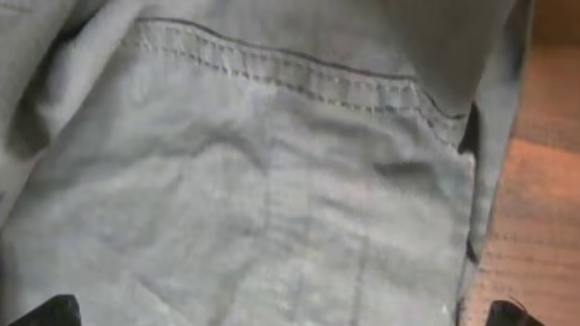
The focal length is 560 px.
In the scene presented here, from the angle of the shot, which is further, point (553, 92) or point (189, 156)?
point (189, 156)

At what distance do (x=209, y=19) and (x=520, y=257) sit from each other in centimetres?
11.2

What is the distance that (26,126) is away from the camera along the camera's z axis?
16.9 centimetres

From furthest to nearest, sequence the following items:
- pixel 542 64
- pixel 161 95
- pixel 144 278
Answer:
1. pixel 144 278
2. pixel 161 95
3. pixel 542 64

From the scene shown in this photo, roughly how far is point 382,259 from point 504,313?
0.08m

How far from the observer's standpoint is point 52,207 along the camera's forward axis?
19.0cm

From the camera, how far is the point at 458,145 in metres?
0.15

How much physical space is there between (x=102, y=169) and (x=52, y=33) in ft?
0.15

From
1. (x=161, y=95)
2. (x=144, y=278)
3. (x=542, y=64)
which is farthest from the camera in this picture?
(x=144, y=278)

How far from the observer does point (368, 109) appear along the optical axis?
15.4cm

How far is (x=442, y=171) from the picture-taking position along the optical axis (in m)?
0.16

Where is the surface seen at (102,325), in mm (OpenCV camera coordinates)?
(-66, 57, 199)

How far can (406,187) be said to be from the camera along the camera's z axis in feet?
0.52

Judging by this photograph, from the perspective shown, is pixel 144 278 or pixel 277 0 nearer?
pixel 277 0

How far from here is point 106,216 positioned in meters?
0.19

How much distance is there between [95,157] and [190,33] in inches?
2.11

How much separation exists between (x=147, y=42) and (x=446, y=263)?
0.356 feet

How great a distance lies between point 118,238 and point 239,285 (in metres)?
0.04

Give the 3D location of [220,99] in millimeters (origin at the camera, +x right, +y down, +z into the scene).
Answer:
(-21, -19, 164)

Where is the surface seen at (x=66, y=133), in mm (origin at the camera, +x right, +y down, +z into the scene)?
(-71, -9, 178)

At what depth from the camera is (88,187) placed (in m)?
0.18

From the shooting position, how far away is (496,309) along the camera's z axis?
93 millimetres

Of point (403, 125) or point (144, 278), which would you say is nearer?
point (403, 125)
